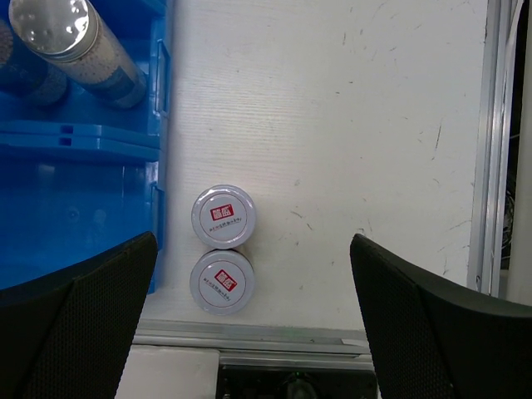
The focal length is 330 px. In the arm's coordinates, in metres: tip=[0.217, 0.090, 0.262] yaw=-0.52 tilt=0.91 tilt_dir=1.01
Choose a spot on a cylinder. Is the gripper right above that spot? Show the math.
Cylinder: at (65, 31)
Spot straight below the gripper: (250, 224)
Gap right in the image ≈ -0.140 m
Gap up in the image ≈ 0.144 m
Image right, in the arm's axes = (cos(yaw), sin(yaw)) = (cos(-0.52), sin(-0.52)) = (0.868, -0.497)
Image up, in the arm's axes = (-sin(yaw), cos(yaw)) = (0.497, 0.868)
Move = gap right · image right + gap up · image up = -0.140 · (0.868, -0.497) + 0.144 · (0.497, 0.868) = (-0.050, 0.195) m
Goal = tip + move = (0.217, 0.090) + (-0.050, 0.195) = (0.167, 0.285) m
Length of the move = √((-0.050)² + 0.195²) = 0.201 m
Lined up (within 0.02 m)? 0.201 ≥ 0.02, so no
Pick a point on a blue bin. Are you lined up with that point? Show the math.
Blue bin: at (60, 211)
Spot straight below the gripper: (250, 224)
Gap right in the image ≈ -0.228 m
Gap up in the image ≈ 0.009 m
Image right, in the arm's axes = (cos(yaw), sin(yaw)) = (cos(-0.52), sin(-0.52)) = (0.868, -0.497)
Image up, in the arm's axes = (-sin(yaw), cos(yaw)) = (0.497, 0.868)
Move = gap right · image right + gap up · image up = -0.228 · (0.868, -0.497) + 0.009 · (0.497, 0.868) = (-0.193, 0.121) m
Goal = tip + move = (0.217, 0.090) + (-0.193, 0.121) = (0.024, 0.211) m
Length of the move = √((-0.193)² + 0.121²) = 0.228 m
Lined up (within 0.02 m)? 0.228 ≥ 0.02, so no
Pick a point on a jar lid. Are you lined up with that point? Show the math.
Jar lid: at (222, 278)
Spot straight below the gripper: (250, 224)
Gap right in the image ≈ -0.026 m
Gap up in the image ≈ -0.051 m
Image right, in the arm's axes = (cos(yaw), sin(yaw)) = (cos(-0.52), sin(-0.52)) = (0.868, -0.497)
Image up, in the arm's axes = (-sin(yaw), cos(yaw)) = (0.497, 0.868)
Move = gap right · image right + gap up · image up = -0.026 · (0.868, -0.497) + (-0.051) · (0.497, 0.868) = (-0.048, -0.031) m
Goal = tip + move = (0.217, 0.090) + (-0.048, -0.031) = (0.169, 0.059) m
Length of the move = √((-0.048)² + (-0.031)²) = 0.057 m
Lined up (within 0.02 m)? 0.057 ≥ 0.02, so no
